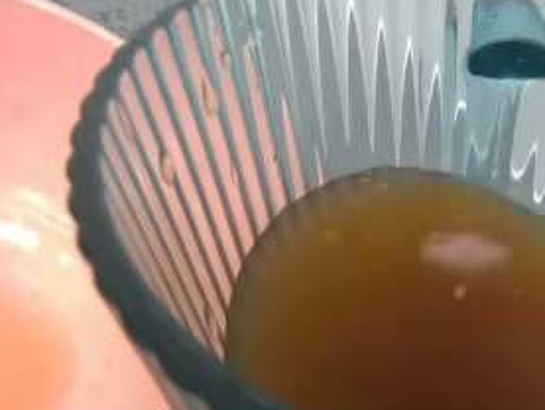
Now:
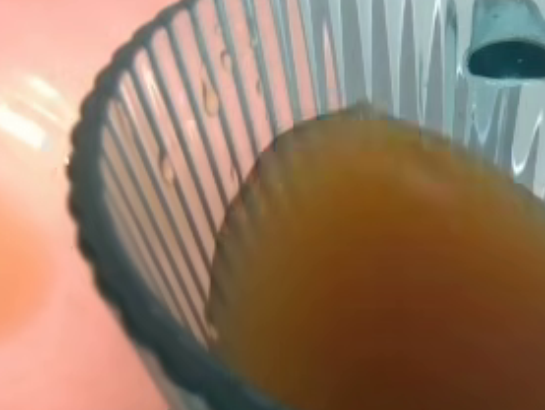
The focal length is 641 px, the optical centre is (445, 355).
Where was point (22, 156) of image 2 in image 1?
[40, 264]
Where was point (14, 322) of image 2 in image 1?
out of view
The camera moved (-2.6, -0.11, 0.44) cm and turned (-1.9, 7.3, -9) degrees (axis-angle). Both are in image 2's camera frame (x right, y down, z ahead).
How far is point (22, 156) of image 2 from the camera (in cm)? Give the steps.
Match in image 1: (40, 264)
Lens distortion: too large to triangulate
Estimated depth ≈ 16.9 cm
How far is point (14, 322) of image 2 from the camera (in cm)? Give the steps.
Match in image 1: out of view, so can't triangulate
Estimated depth ≈ 16.5 cm
